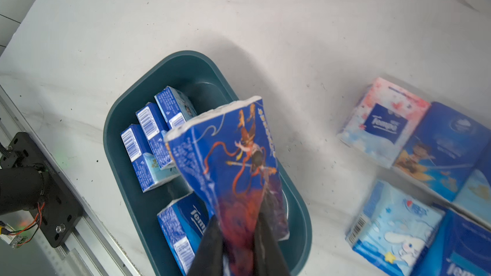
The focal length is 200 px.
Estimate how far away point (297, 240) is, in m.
0.183
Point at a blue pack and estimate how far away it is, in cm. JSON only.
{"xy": [441, 153], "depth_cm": 18.4}
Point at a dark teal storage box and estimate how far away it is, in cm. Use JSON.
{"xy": [186, 70], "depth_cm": 25.2}
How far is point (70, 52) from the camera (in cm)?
35.7
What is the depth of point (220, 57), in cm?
28.1
